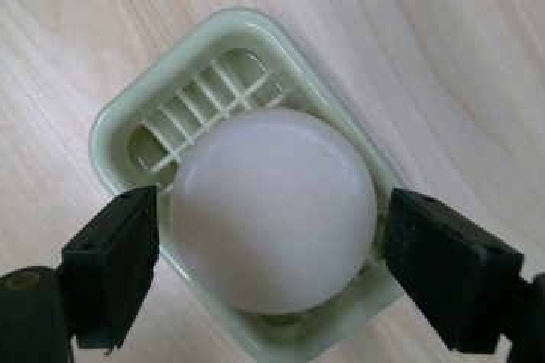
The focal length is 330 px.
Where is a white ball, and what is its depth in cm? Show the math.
Position in the image: (273, 207)
Edges: (273, 109), (273, 313)
Size in pixels = 313 - 109 = 204 px
Physical size ≈ 6.4 cm
Distance = focal length · physical size / size in pixels = 330 · 6.4 / 204 = 10.4 cm
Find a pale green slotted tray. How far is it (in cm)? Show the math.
Position in the image: (235, 68)
Edges: (158, 61), (365, 320)
Size in pixels = √((365 - 158)² + (320 - 61)²) = 332 px
Physical size ≈ 12.2 cm
Distance = focal length · physical size / size in pixels = 330 · 12.2 / 332 = 12.1 cm
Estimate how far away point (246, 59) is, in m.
0.133
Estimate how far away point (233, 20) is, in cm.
11.1
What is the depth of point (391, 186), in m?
0.117
